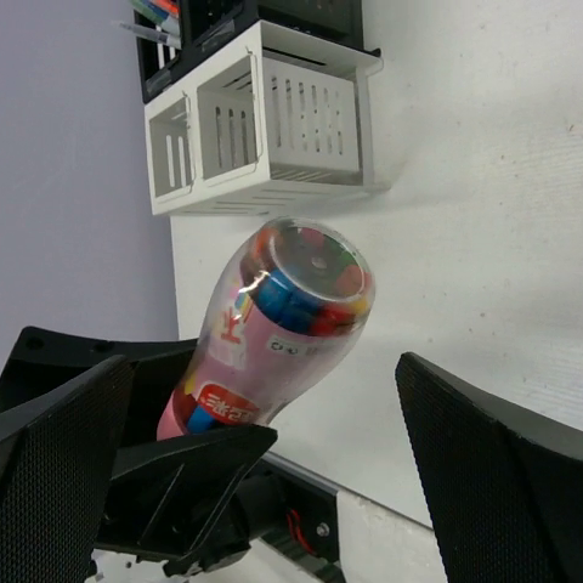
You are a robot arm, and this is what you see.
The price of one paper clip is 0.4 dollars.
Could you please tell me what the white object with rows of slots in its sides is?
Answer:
It is a white slatted plastic basket or organizer.
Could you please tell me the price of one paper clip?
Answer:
One paper clip costs 0.4 dollars.
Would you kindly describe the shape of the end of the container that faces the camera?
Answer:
The end facing the camera is round.
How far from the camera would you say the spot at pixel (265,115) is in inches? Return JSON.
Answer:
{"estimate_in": 12.5}
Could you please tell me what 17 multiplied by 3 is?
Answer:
17 multiplied by 3 is 51.
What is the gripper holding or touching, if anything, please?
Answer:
A clear bottle with colorful contents
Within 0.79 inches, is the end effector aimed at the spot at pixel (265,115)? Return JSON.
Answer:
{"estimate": false}
